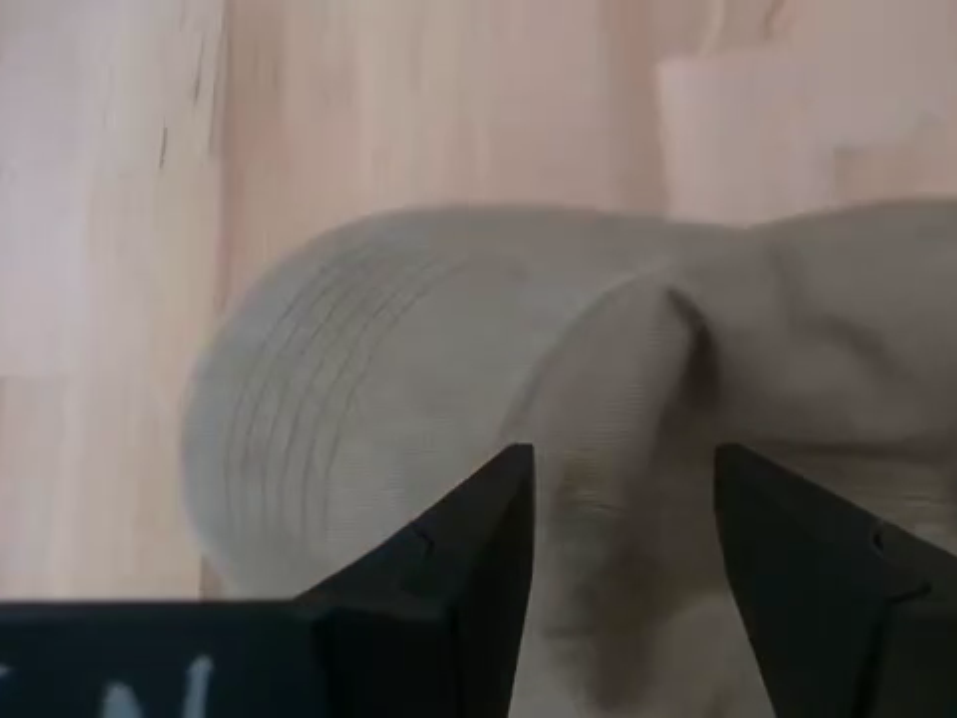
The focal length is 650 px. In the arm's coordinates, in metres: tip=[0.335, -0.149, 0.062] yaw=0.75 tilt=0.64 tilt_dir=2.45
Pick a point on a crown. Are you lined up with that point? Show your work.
Crown: at (623, 399)
Going straight down, the gripper lands at: (629, 484)
Error right in the image ≈ -0.001 m
Error up in the image ≈ 0.016 m
Image right, in the arm's axes = (cos(yaw), sin(yaw)) = (cos(0.75), sin(0.75)) = (0.732, 0.682)
Image up, in the arm's axes = (-sin(yaw), cos(yaw)) = (-0.682, 0.732)
Move = error right × image right + error up × image up = -0.001 × (0.732, 0.682) + 0.016 × (-0.682, 0.732) = (-0.012, 0.011) m
Goal = tip + move = (0.335, -0.149) + (-0.012, 0.011) = (0.323, -0.138) m
Length of the move = √((-0.012)² + 0.011²) = 0.016 m
Lined up (within 0.02 m)? 0.016 < 0.02, so yes
